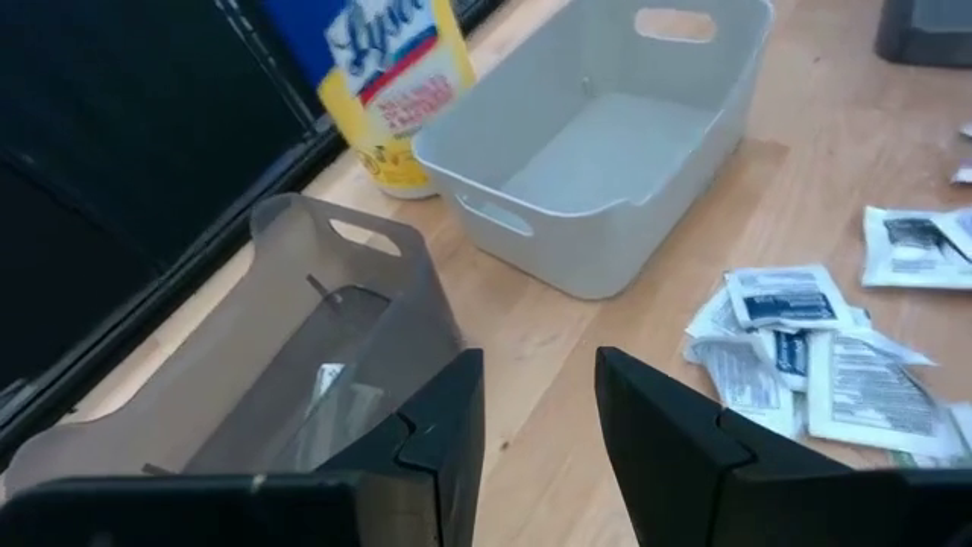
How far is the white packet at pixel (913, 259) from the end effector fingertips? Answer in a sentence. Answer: That's about 234 millimetres.
